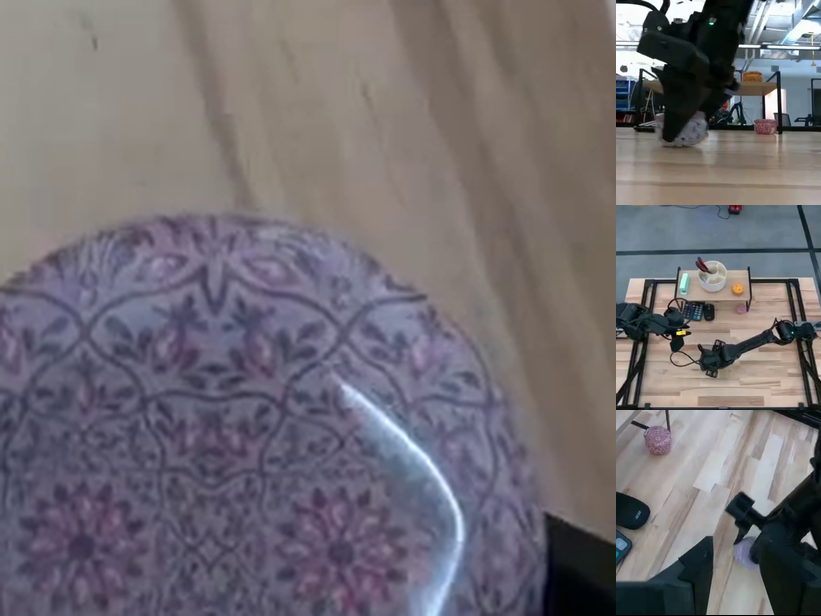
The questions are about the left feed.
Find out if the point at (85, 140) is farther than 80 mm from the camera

yes

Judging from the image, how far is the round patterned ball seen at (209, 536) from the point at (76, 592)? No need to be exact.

about 12 mm

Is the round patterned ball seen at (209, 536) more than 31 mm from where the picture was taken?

yes

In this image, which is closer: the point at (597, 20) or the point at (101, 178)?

the point at (101, 178)

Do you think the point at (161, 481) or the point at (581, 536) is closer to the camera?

the point at (161, 481)

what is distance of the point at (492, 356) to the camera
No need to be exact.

about 126 mm

